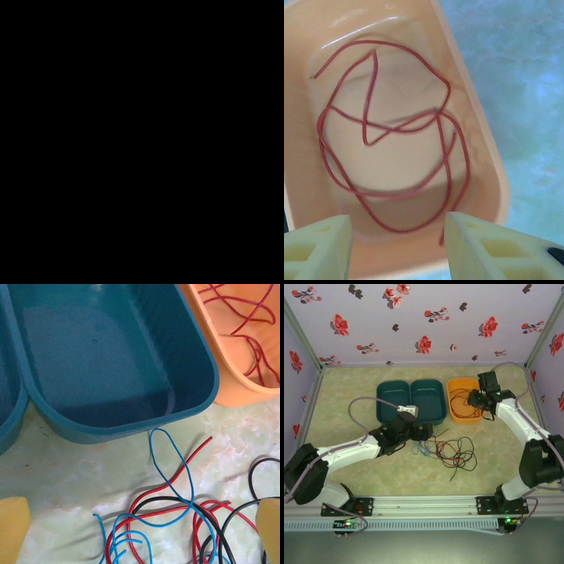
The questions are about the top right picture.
Input: Is the gap between the fingertips and the orange tub @ column 476, row 123 smaller than 7 cm? Answer yes or no.
Output: no
